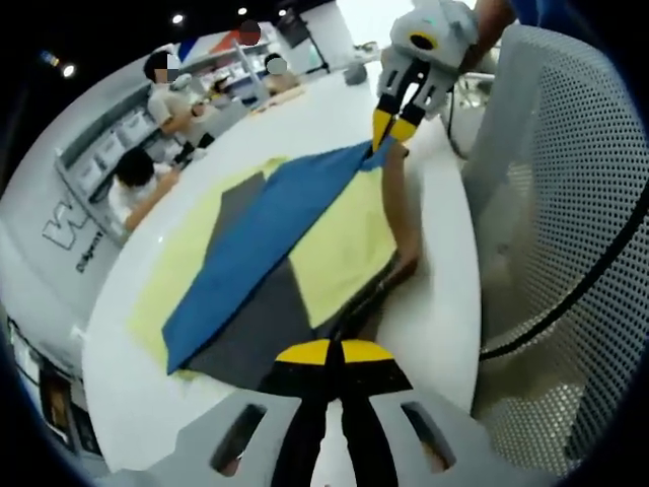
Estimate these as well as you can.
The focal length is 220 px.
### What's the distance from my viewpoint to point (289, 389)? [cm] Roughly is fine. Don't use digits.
Six centimetres.

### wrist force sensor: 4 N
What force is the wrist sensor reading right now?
The wrist force sensor reads 4 N.

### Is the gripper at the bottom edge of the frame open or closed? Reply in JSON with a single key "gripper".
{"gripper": "closed"}

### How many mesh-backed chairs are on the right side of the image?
There is one mesh-backed chair on the right.

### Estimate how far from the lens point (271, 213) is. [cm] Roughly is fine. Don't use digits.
Twenty-five centimetres.

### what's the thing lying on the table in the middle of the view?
a blue, yellow and dark grey cloth

